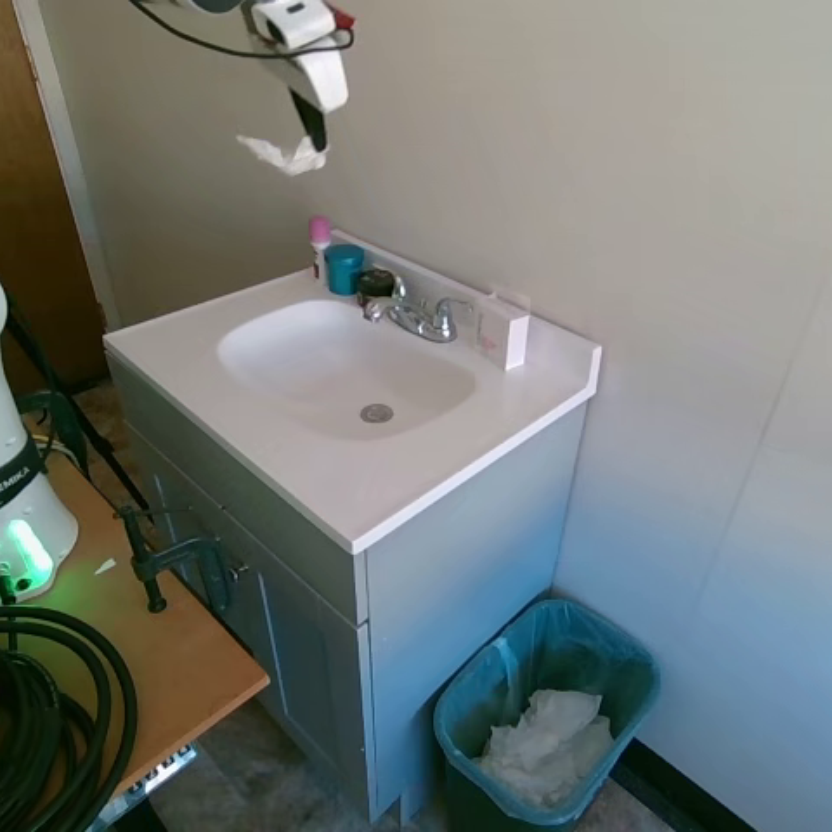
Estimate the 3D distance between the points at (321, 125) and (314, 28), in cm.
16.7
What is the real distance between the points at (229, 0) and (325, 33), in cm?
11.5
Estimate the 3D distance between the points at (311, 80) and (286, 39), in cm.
5.0
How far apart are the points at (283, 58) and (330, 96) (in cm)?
9.2
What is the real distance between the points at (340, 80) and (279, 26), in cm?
8.7
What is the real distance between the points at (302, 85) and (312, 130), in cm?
9.2
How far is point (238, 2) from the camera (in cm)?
72.5
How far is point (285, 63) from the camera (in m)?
0.854
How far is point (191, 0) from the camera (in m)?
0.704
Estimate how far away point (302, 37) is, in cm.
77.3
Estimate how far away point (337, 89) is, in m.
0.823
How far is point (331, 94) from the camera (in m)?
0.823
